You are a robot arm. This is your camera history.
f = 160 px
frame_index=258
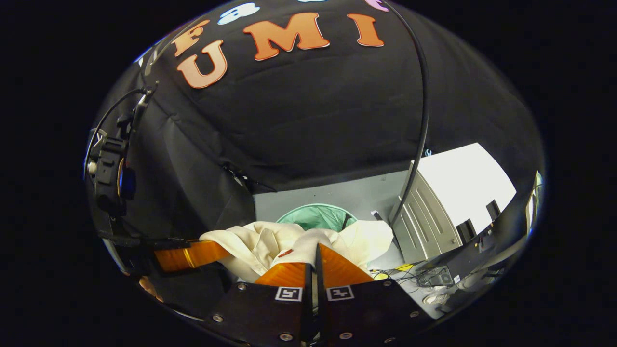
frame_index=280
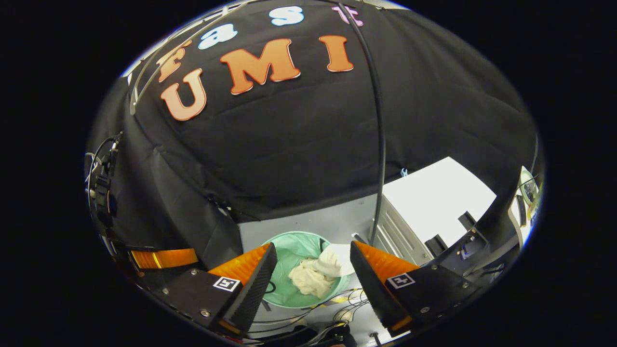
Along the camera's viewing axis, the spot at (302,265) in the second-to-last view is 10.3 cm out.
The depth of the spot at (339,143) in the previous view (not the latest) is 98.5 cm.
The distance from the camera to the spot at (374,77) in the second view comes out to 27.1 cm.
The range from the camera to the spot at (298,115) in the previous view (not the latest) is 81.1 cm.
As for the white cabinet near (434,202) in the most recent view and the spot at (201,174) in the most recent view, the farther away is the spot at (201,174) in the most recent view.
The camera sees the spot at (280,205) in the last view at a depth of 125.3 cm.
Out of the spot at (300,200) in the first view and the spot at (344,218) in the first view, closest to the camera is the spot at (344,218) in the first view.
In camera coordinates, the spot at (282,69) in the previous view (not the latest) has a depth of 58.3 cm.
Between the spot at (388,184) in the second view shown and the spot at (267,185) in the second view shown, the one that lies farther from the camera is the spot at (267,185) in the second view shown.
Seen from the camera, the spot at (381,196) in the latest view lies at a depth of 51.7 cm.
